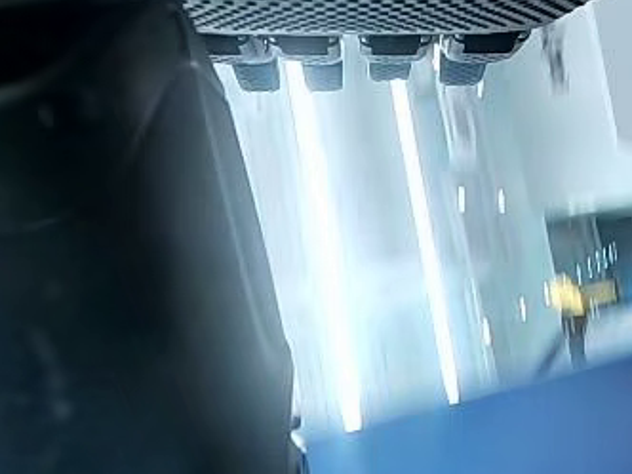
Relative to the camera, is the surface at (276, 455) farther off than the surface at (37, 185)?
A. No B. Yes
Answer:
B
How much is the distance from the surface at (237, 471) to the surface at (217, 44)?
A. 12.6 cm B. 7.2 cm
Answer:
B
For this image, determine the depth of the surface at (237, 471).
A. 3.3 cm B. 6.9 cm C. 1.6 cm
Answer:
B
